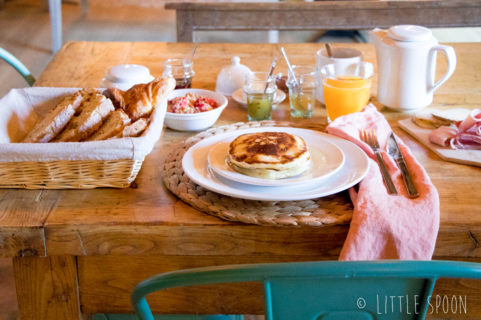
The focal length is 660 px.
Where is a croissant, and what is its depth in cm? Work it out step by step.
Pixel: (141, 97)
Edge pixels: (114, 105), (174, 86)
Apparent size = √((174 - 114)² + (105 - 86)²) = 63 px
Actual size ≈ 10.9 cm
Distance from the camera = focal length · actual size / apparent size = 660 · 10.9 / 63 = 114.2 cm
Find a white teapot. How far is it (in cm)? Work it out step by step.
Pixel: (408, 66)
Edge pixels: (408, 25), (408, 110)
Apparent size = 110 - 25 = 85 px
Actual size ≈ 16.5 cm
Distance from the camera = focal length · actual size / apparent size = 660 · 16.5 / 85 = 128.1 cm
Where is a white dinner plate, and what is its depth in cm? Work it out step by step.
Pixel: (274, 193)
Edge pixels: (184, 169), (367, 170)
Apparent size = √((367 - 184)² + (170 - 169)²) = 183 px
Actual size ≈ 27.3 cm
Distance from the camera = focal length · actual size / apparent size = 660 · 27.3 / 183 = 98.5 cm
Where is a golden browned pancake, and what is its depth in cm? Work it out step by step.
Pixel: (269, 155)
Edge pixels: (228, 153), (310, 157)
Apparent size = √((310 - 228)² + (157 - 153)²) = 82 px
Actual size ≈ 12.1 cm
Distance from the camera = focal length · actual size / apparent size = 660 · 12.1 / 82 = 97.4 cm
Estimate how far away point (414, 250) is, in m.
0.900
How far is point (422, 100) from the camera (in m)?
1.290
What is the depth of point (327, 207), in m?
0.959
